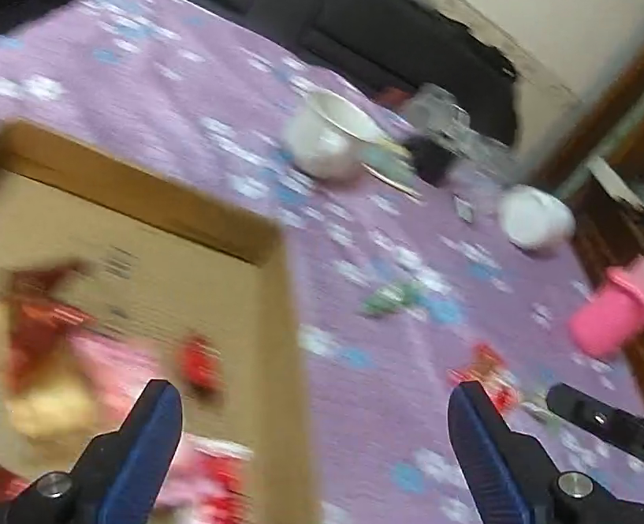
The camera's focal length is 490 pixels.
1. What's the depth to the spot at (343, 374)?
Around 318 millimeters.
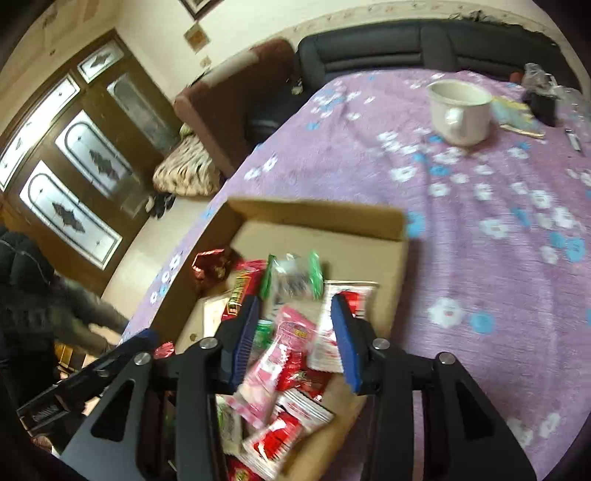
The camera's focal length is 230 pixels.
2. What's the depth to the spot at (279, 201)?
Around 213 millimeters.
